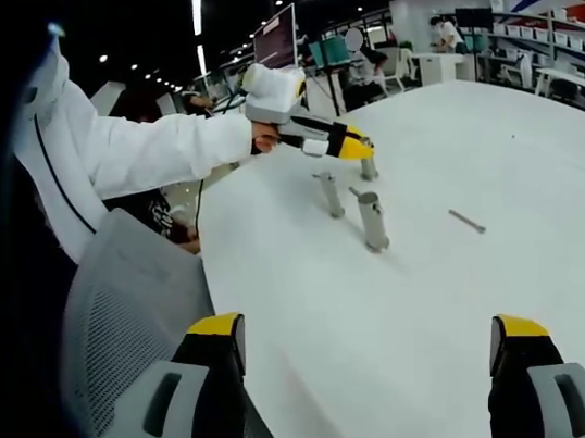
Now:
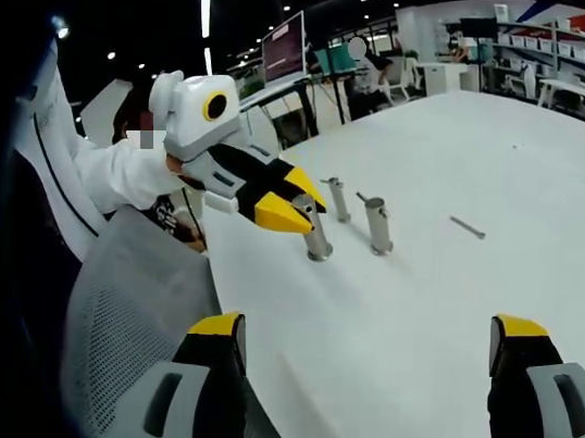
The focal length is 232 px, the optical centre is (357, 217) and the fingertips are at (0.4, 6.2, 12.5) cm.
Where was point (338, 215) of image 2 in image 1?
[331, 210]
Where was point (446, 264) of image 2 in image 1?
[444, 261]
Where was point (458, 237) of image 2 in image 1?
[457, 231]
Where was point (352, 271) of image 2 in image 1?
[348, 267]
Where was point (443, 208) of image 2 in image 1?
[441, 201]
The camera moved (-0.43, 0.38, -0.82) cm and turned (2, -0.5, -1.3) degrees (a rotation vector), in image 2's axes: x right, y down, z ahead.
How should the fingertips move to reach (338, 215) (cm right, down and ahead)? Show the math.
In image 1: (331, 210)
Lens distortion: small
Corrected for the turn = (331, 210) rotated by (-2, 0.5, 1.3) degrees = (333, 218)
Shift in x = 333 - 338 = -5 px, too small to triangulate
Depth ≈ 30.7 cm
Right of the camera = (x - centre x) · depth / focal length = (338 - 357) · 30.7 / 232 = -2.5 cm
Down from the camera = (y - centre y) · depth / focal length = (215 - 217) · 30.7 / 232 = -0.3 cm
Offset = (right, down, depth) - fingertips = (-2.5, -0.3, 30.7) - (0.4, 6.2, 12.5) = (-2.9, -6.5, 18.2) cm
Between the fingers? no
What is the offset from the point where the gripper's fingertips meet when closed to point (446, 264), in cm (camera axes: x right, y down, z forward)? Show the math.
In image 1: (444, 261)
Lens distortion: small
Corrected for the turn = (444, 261) rotated by (-2, 0.5, 1.3) degrees = (446, 272)
Shift in y = 272 - 264 = 8 px, too small to triangulate
Depth ≈ 22.6 cm
Right of the camera ≈ 9.3 cm
Down from the camera ≈ 4.9 cm
Offset = (right, down, depth) - fingertips = (9.3, 4.9, 22.6) - (0.4, 6.2, 12.5) = (8.9, -1.3, 10.1) cm
Between the fingers? no
